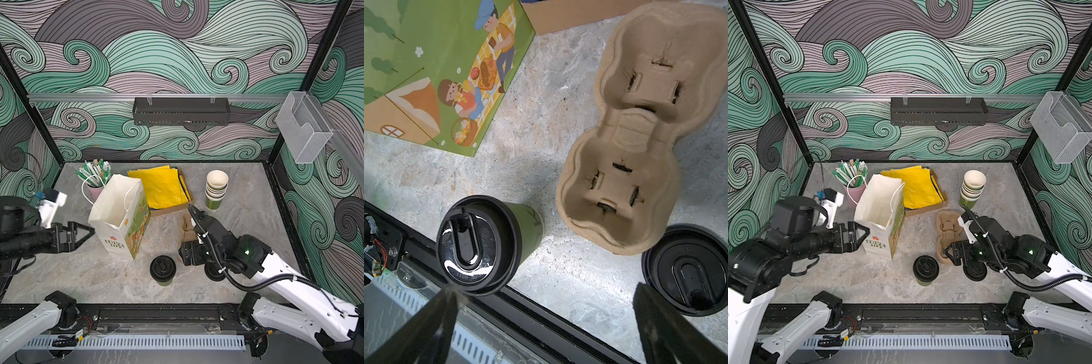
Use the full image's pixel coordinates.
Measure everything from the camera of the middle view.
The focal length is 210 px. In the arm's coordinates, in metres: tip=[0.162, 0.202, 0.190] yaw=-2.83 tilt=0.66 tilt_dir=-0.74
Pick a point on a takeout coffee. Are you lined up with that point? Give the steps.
Takeout coffee: pixel (478, 246)
Where the gripper would land if lowered straight down: (593, 233)
Gap right in the picture ≈ -0.084 m
Gap up in the picture ≈ 0.003 m
Picture right, in the arm's axes = (cos(yaw), sin(yaw)) = (cos(-2.83), sin(-2.83)) = (-0.952, -0.307)
Picture up, in the arm's axes = (-sin(yaw), cos(yaw)) = (0.307, -0.952)
Move = gap right × picture right + gap up × picture up = -0.084 × (-0.952, -0.307) + 0.003 × (0.307, -0.952) = (0.081, 0.023) m
New position = tip + move = (0.162, 0.202) + (0.081, 0.023) = (0.243, 0.225) m
Length of the move = √(0.081² + 0.023²) = 0.084 m
Lined up (within 0.02 m)? 0.084 ≥ 0.02, so no
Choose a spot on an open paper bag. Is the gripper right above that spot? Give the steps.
Open paper bag: pixel (387, 72)
Where the gripper would land if lowered straight down: (593, 233)
Gap right in the picture ≈ -0.163 m
Gap up in the picture ≈ 0.151 m
Picture right, in the arm's axes = (cos(yaw), sin(yaw)) = (cos(-2.83), sin(-2.83)) = (-0.952, -0.307)
Picture up, in the arm's axes = (-sin(yaw), cos(yaw)) = (0.307, -0.952)
Move = gap right × picture right + gap up × picture up = -0.163 × (-0.952, -0.307) + 0.151 × (0.307, -0.952) = (0.202, -0.094) m
New position = tip + move = (0.162, 0.202) + (0.202, -0.094) = (0.364, 0.108) m
Length of the move = √(0.202² + (-0.094)²) = 0.223 m
Lined up (within 0.02 m)? 0.223 ≥ 0.02, so no
